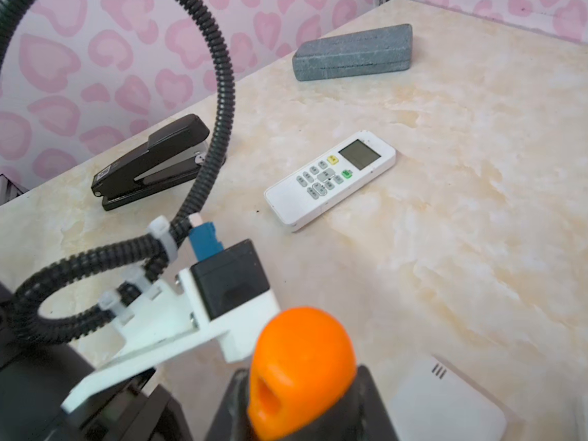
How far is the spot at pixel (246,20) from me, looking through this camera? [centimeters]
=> Relative to the camera, the spot at pixel (246,20) sits at a depth of 57.0 centimeters.
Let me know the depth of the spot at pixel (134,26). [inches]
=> In camera coordinates, the spot at pixel (134,26) has a depth of 19.7 inches.
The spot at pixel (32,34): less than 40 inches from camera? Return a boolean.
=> True
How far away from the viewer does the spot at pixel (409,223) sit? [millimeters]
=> In this image, the depth of the spot at pixel (409,223) is roughly 298 millimeters.
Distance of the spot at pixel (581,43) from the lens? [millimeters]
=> In camera coordinates, the spot at pixel (581,43) has a depth of 422 millimeters.
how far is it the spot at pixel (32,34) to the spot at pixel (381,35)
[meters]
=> distance from the spot at pixel (32,34) to the spot at pixel (381,35) is roughly 0.471 meters
